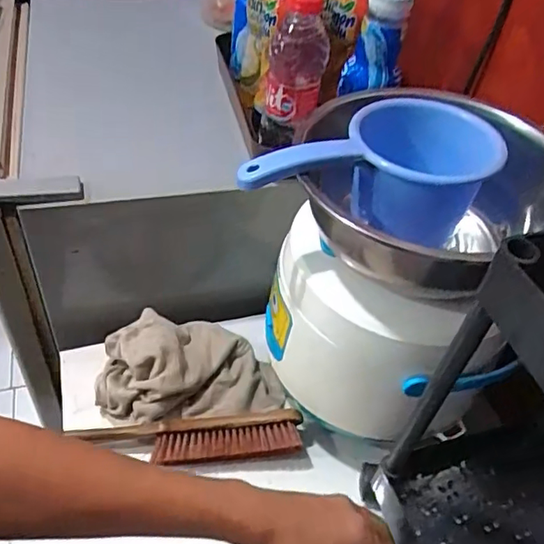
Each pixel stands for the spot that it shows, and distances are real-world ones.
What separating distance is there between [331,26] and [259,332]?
13.87 inches

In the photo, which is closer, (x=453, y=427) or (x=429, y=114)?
(x=429, y=114)

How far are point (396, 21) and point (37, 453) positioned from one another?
46.2 centimetres

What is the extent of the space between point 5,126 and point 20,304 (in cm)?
76.5

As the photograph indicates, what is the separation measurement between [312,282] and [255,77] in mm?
296

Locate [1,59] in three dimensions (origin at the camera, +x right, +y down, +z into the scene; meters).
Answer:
(-0.504, -0.395, 1.003)

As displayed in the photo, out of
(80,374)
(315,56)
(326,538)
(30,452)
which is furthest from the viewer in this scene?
(80,374)

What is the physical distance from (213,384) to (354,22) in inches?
15.98

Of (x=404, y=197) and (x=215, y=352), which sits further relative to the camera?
(x=215, y=352)

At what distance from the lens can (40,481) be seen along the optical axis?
1.116ft

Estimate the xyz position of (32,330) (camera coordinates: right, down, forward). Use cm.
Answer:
(-28.5, 7.0, 65.1)

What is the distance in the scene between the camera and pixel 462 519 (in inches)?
20.56

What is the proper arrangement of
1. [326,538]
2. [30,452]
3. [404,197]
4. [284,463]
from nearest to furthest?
[30,452] < [326,538] < [404,197] < [284,463]

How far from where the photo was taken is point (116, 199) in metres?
0.554

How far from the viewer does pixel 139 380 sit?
577 millimetres

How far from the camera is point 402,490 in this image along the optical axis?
20.78 inches

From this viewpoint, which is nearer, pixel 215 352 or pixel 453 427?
pixel 453 427

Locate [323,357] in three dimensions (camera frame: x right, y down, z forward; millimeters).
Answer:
(56, 93, 611)

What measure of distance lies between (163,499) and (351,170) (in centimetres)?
27.7

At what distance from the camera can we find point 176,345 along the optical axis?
587 millimetres

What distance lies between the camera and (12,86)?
108.5 cm

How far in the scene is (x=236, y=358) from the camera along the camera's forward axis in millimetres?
621

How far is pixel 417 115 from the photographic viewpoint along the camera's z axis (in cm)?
48.1
